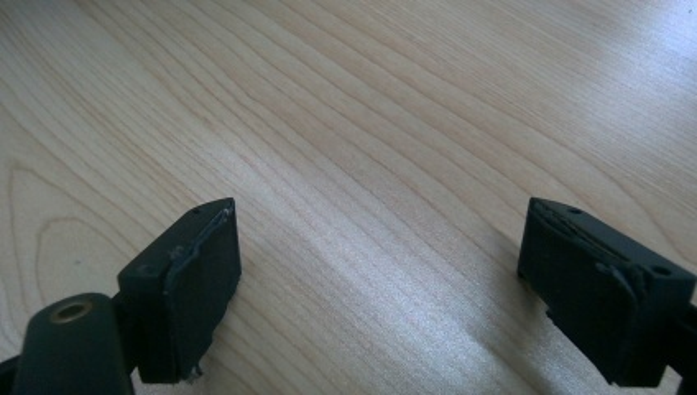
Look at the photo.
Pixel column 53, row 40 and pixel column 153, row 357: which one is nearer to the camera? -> pixel column 153, row 357
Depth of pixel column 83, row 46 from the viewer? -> 150 mm
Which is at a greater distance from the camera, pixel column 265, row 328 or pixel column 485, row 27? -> pixel column 485, row 27
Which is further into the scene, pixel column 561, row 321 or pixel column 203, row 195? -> pixel column 203, row 195
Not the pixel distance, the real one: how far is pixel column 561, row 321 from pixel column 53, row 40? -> 209 mm
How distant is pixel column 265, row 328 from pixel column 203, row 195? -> 48 mm
